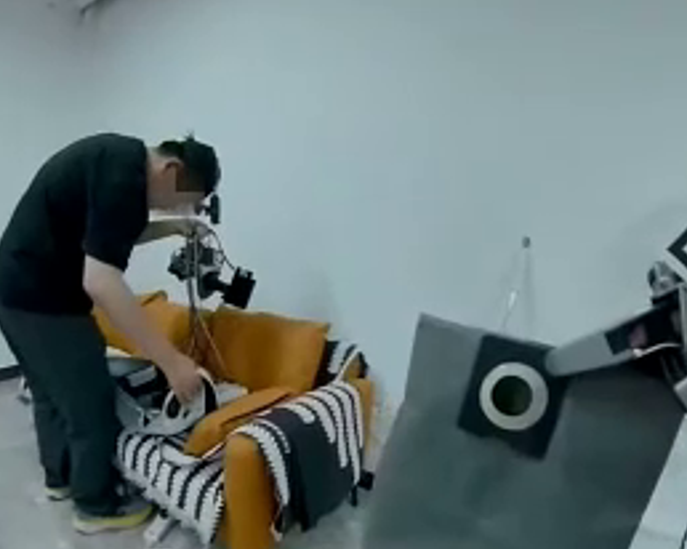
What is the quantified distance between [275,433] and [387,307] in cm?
69.2

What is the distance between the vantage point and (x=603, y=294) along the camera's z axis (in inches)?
44.01

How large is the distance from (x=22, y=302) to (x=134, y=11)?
2.21 meters

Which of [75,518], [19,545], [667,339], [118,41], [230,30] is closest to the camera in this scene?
[667,339]

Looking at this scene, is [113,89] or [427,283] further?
[113,89]

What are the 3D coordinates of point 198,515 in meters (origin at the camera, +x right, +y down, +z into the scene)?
(-0.402, 0.646, 0.928)

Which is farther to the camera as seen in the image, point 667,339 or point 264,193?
point 264,193

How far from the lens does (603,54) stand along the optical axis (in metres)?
1.09

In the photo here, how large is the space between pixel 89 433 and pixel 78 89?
2.67m

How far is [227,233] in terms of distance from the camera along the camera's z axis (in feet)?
6.22

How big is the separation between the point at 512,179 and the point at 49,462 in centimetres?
192.6

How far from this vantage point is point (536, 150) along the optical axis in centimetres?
121.5

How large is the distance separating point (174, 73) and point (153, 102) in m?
0.22

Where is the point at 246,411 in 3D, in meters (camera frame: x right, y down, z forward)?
(-0.273, 0.377, 1.057)

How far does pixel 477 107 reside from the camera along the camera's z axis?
1.30m

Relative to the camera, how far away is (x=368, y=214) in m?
1.52

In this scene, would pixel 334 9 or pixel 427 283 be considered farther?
pixel 334 9

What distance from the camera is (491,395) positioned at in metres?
0.34

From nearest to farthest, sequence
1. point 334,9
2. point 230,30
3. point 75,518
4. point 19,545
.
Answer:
point 19,545
point 75,518
point 334,9
point 230,30

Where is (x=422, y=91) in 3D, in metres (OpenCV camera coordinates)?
(0.272, -0.644, 1.401)

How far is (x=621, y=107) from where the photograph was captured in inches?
42.46

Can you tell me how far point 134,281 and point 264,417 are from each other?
177.5 centimetres

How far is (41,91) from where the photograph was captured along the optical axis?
2413 millimetres
